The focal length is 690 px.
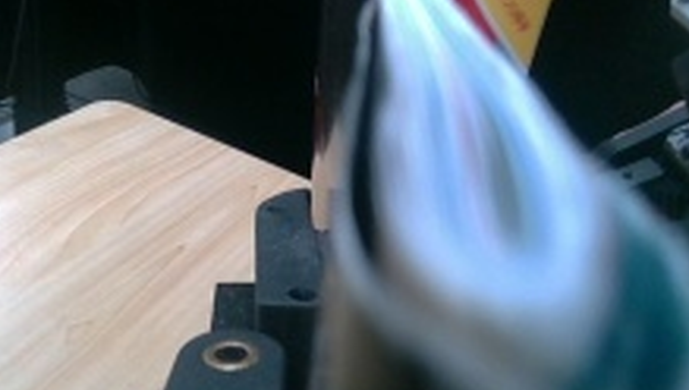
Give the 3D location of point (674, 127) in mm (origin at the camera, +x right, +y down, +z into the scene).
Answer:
(115, -24, 256)

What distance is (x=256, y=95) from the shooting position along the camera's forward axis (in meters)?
1.49

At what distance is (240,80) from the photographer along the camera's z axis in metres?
1.50

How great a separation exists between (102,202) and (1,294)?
0.11 m

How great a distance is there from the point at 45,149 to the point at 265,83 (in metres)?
0.98

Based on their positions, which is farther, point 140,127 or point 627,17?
point 627,17

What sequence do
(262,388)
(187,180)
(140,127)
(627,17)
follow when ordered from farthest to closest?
(627,17)
(140,127)
(187,180)
(262,388)

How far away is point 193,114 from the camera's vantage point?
5.266ft

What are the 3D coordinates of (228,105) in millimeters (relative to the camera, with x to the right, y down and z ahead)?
(-269, -204, 1543)

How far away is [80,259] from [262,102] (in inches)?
43.60

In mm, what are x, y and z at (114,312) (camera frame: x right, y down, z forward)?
(-133, 68, 382)

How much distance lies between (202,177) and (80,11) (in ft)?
3.65

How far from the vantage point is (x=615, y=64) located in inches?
43.59

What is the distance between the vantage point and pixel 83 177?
48.8cm

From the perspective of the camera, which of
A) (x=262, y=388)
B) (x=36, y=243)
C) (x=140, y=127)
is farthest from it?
(x=140, y=127)

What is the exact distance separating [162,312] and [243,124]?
3.868 feet

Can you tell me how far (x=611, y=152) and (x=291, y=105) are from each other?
1.22 metres

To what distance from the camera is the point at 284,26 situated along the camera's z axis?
1.39 meters

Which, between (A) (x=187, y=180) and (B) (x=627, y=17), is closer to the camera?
(A) (x=187, y=180)

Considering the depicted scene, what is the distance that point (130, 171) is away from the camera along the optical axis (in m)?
0.51

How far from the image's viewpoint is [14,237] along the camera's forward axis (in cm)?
41.5

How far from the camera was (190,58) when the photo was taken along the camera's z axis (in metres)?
1.54
